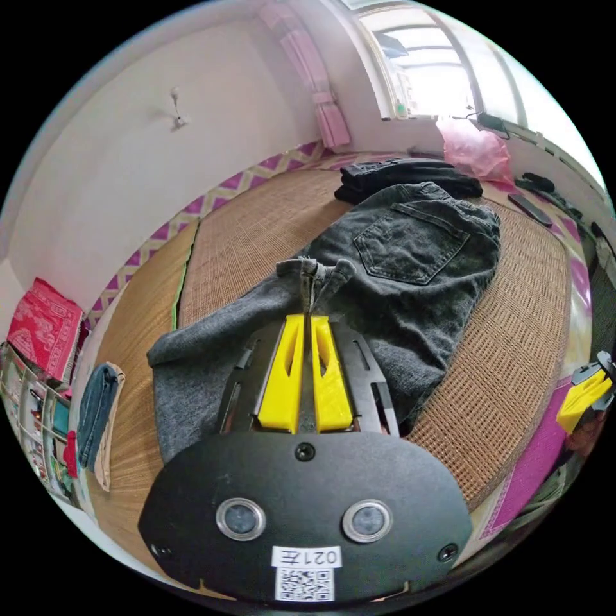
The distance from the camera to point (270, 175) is 199.0cm.
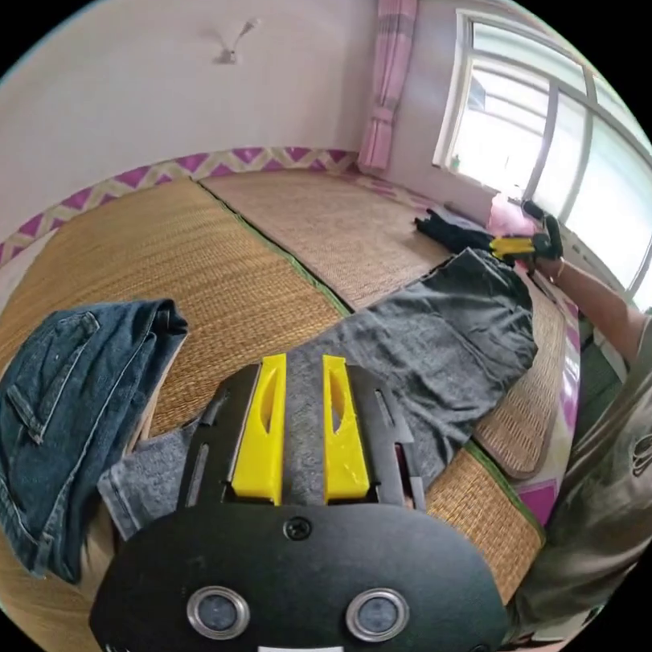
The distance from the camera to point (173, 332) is 35.8cm.
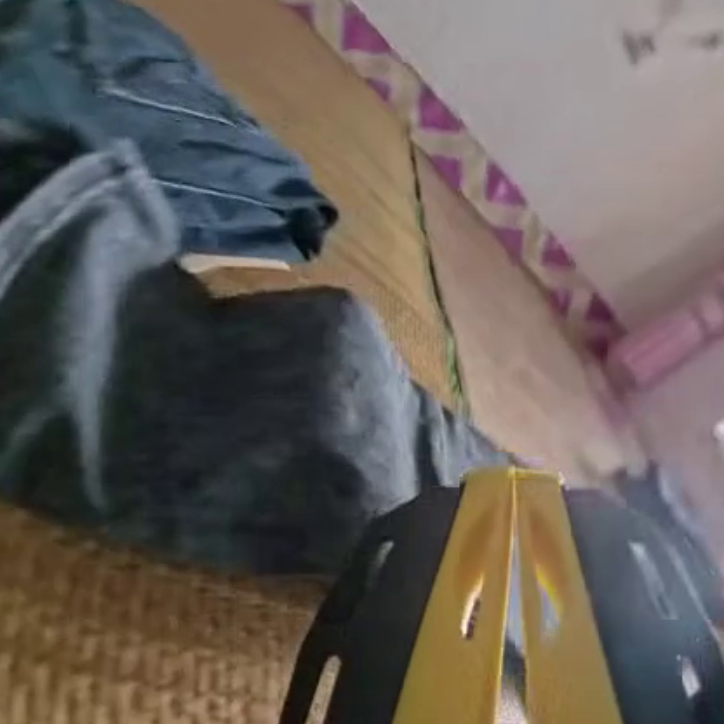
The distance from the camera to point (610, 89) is 235.3cm.
